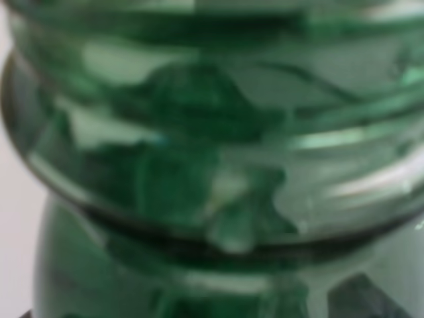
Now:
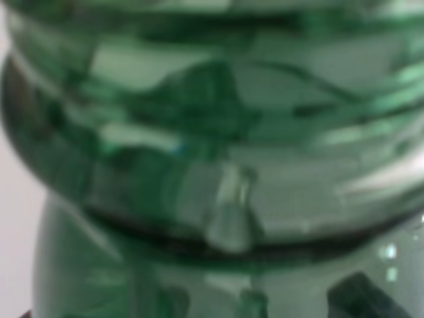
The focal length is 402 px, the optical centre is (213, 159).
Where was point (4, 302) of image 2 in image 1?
out of view
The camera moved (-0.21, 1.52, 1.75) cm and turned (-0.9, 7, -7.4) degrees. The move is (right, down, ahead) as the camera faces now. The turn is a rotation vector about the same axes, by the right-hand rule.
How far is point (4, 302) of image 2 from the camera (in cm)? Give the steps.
In image 1: out of view, so can't triangulate
Estimated depth ~ 32.0 cm
